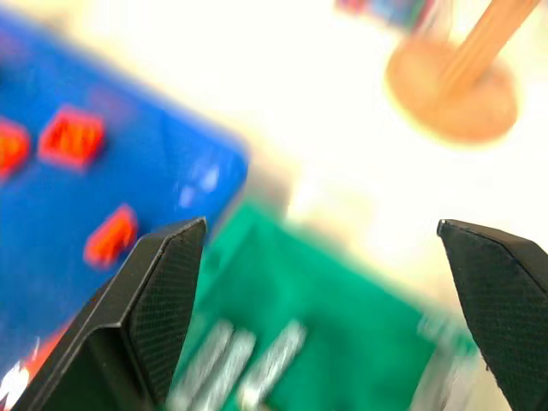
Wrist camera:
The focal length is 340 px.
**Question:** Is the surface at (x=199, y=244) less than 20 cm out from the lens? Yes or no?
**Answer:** Yes.

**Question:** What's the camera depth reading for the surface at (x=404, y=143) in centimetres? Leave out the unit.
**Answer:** 29.4

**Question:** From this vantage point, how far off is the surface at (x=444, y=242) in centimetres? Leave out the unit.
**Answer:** 10.1

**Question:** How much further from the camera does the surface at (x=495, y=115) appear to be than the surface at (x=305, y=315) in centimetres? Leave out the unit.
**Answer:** 14.3

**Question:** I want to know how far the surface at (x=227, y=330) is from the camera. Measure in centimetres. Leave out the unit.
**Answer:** 16.4

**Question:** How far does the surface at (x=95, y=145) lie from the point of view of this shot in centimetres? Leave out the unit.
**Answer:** 23.5

